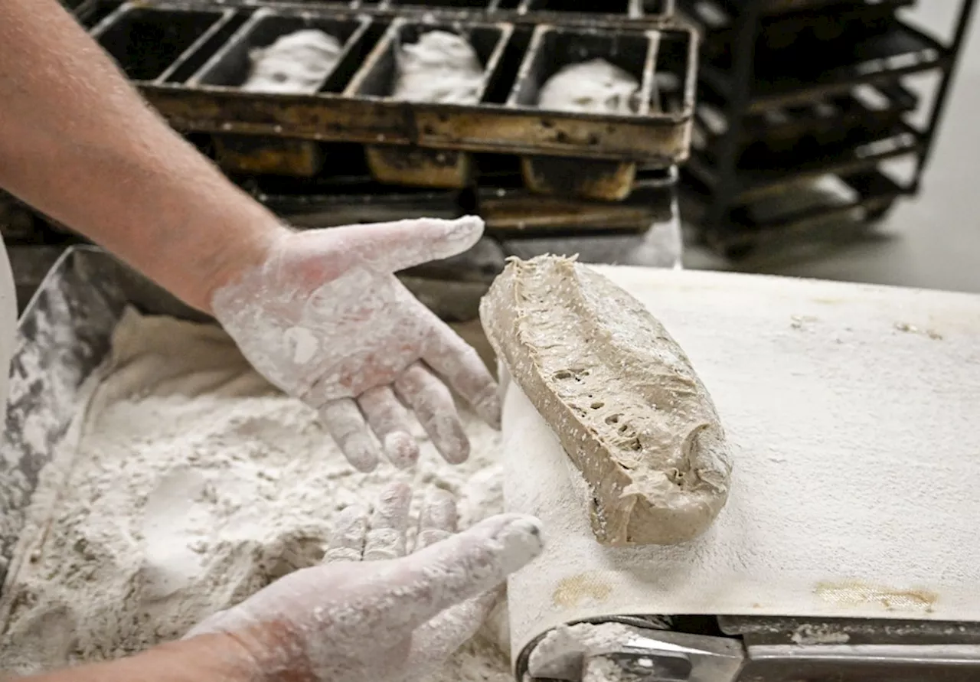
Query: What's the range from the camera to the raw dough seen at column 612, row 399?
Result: 86.5 centimeters.
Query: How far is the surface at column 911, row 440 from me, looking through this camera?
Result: 88.2 centimeters.
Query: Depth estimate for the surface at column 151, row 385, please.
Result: 110.6 centimeters.
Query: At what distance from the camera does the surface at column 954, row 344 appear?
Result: 95.3 centimeters.
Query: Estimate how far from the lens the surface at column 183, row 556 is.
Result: 94.8 centimeters.
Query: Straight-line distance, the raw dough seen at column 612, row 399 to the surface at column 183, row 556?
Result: 36.8 centimeters.
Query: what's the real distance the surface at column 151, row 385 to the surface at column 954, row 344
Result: 70.7 centimeters.
